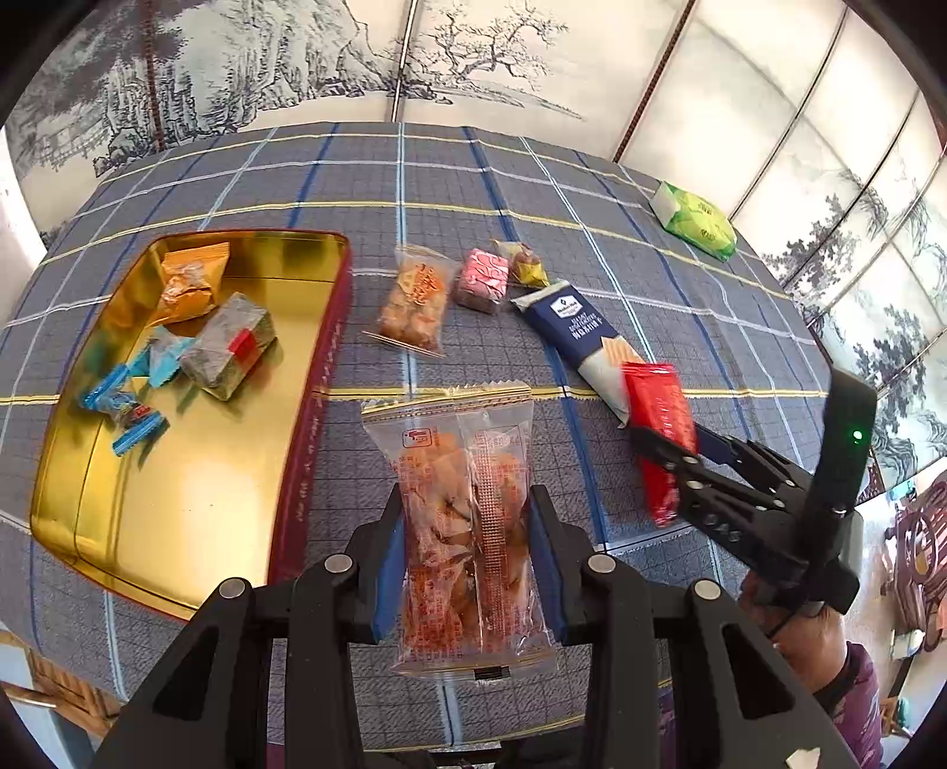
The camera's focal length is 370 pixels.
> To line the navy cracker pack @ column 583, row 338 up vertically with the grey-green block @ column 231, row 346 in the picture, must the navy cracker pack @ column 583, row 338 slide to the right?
No.
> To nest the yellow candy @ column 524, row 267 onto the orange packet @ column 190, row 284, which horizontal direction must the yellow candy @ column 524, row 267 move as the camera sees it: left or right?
Left.
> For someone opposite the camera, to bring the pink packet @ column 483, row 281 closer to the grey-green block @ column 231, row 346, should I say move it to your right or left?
Right.
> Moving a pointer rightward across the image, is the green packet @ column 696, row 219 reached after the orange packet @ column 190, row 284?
Yes.
